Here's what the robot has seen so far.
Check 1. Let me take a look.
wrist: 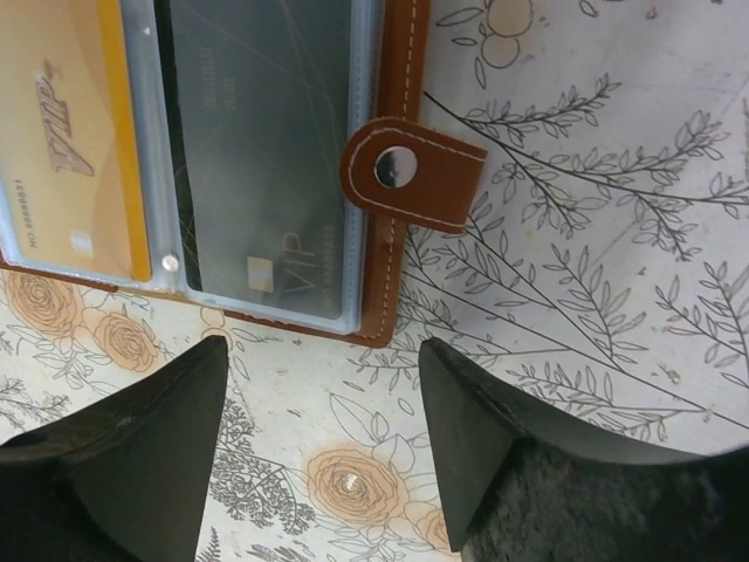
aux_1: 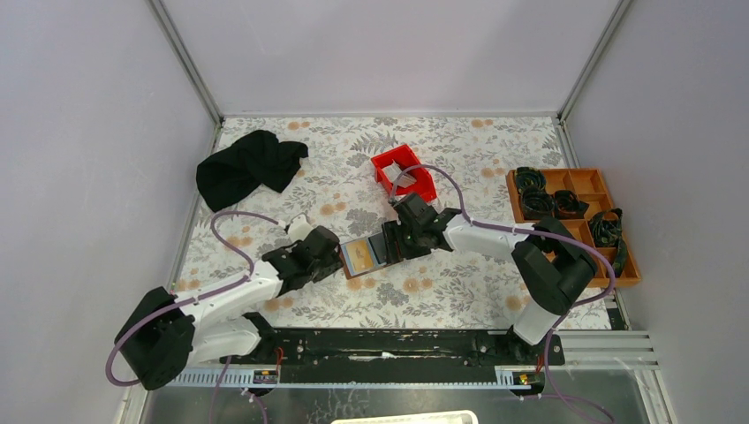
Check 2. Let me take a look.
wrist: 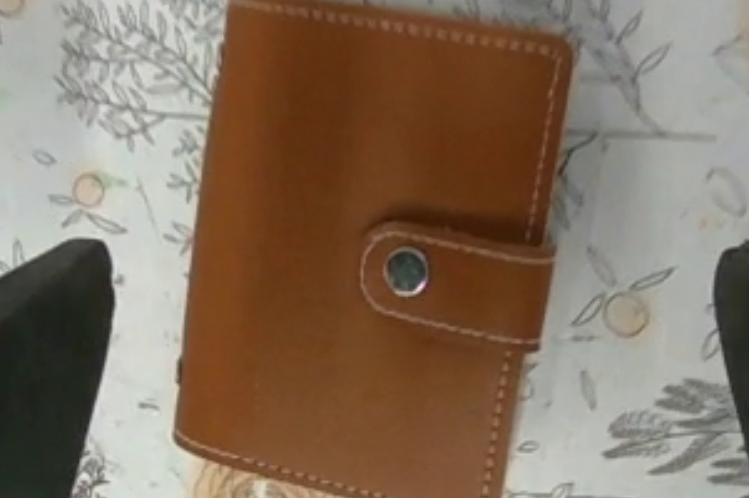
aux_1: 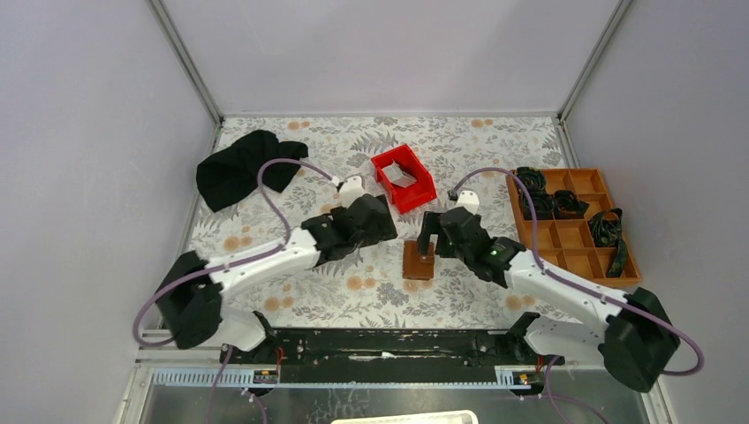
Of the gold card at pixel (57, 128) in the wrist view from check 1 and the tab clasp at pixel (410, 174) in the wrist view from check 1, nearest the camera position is the tab clasp.
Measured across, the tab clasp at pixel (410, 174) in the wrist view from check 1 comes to 2.0 cm.
